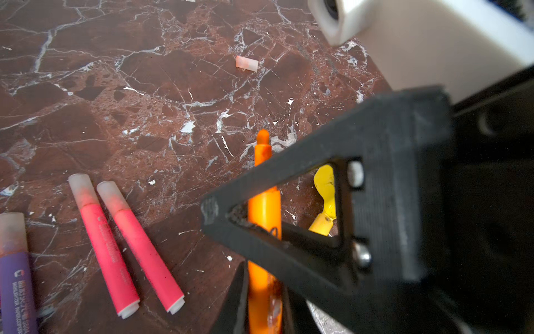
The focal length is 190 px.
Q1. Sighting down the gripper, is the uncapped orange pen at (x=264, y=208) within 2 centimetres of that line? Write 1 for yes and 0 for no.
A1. 0

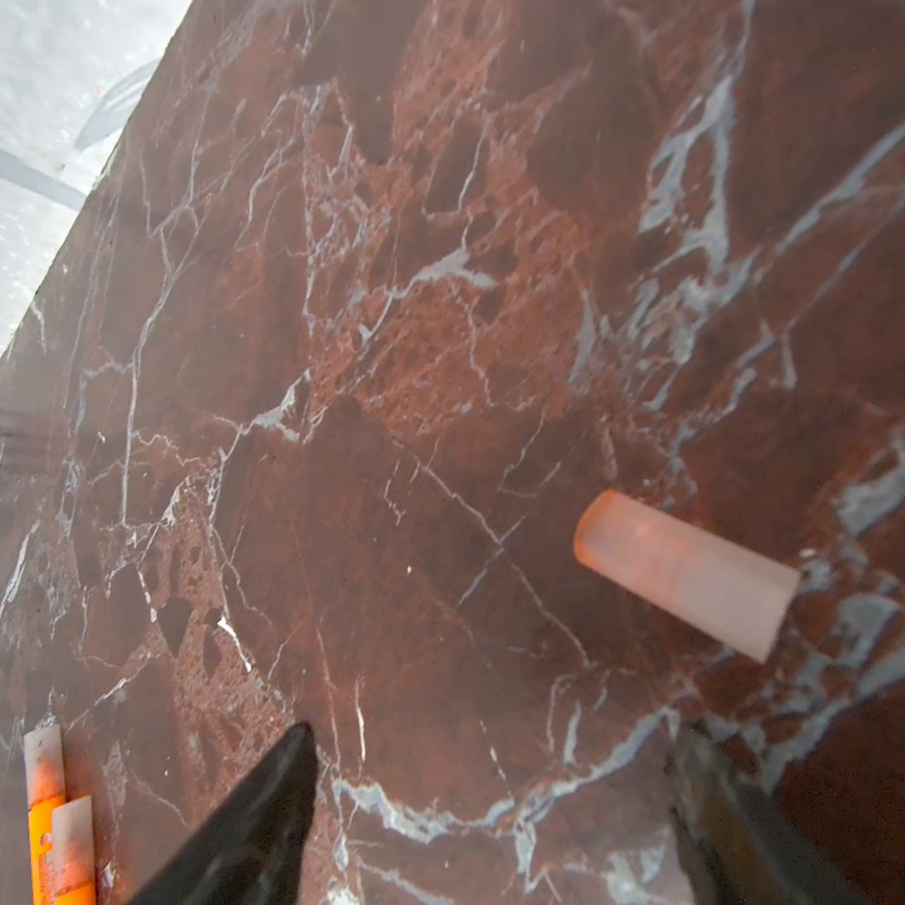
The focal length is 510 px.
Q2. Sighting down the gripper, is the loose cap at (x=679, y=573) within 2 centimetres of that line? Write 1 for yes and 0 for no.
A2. 0

